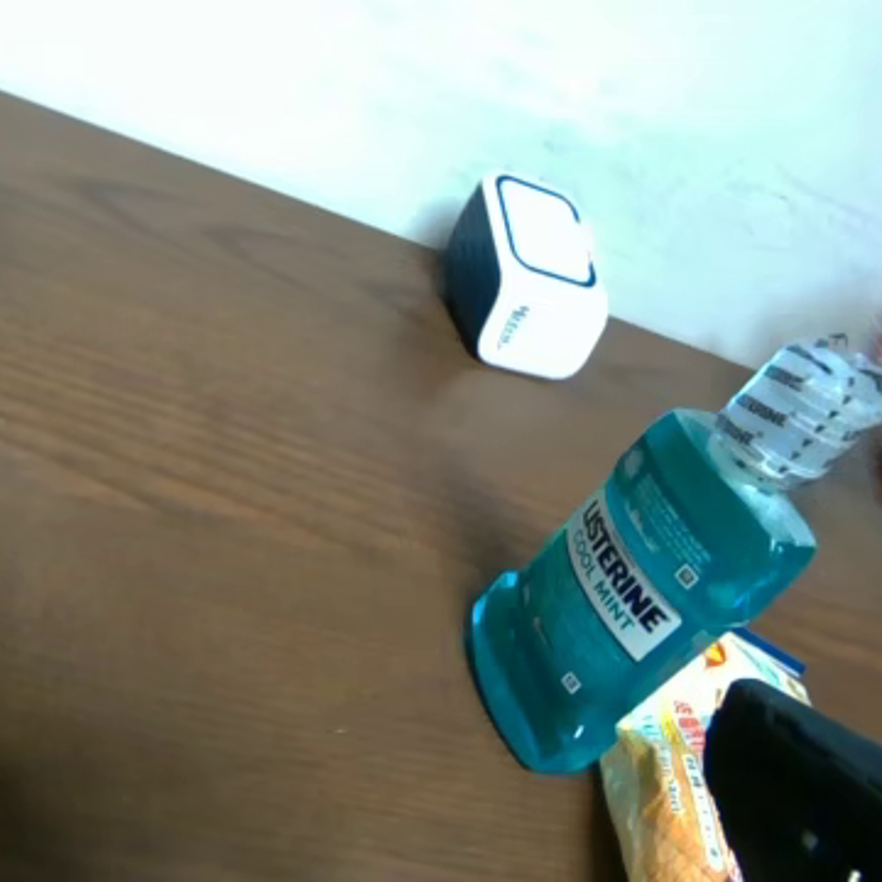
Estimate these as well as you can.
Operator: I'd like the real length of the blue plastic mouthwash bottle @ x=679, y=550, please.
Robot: approximately 178 millimetres
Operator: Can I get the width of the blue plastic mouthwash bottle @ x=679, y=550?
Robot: approximately 61 millimetres
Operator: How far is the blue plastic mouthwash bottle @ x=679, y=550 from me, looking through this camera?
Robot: approximately 242 millimetres
